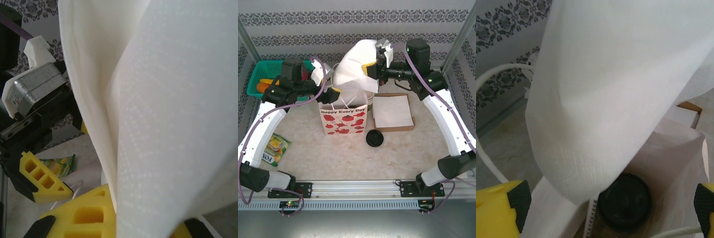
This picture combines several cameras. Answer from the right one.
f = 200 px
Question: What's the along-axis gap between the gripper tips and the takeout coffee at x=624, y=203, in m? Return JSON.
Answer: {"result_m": 0.162}

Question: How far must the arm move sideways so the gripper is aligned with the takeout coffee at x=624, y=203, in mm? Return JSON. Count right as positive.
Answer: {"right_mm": 20}

